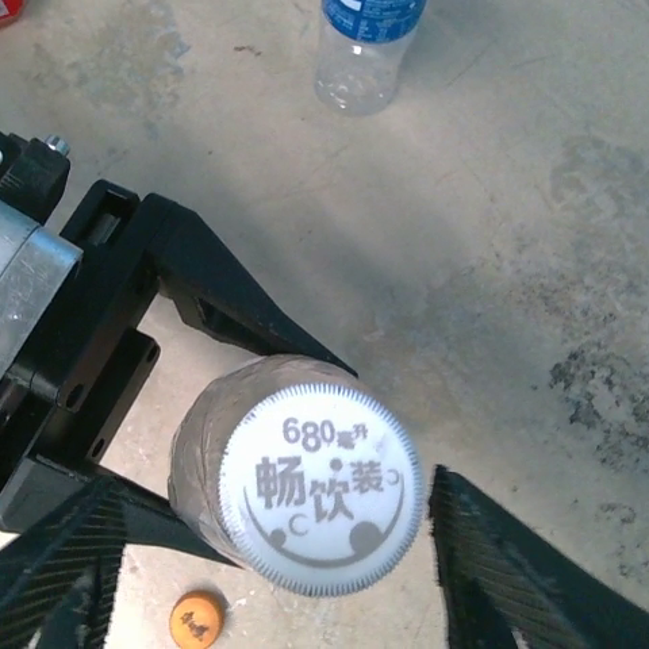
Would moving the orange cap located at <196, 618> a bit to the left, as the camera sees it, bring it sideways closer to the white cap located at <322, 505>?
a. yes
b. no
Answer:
b.
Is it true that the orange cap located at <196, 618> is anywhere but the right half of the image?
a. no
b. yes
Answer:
b.
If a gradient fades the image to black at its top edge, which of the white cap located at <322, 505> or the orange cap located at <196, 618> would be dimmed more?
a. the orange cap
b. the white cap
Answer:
b.
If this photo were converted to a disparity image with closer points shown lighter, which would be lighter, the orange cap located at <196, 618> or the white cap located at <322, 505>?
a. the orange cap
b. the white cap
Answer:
b.
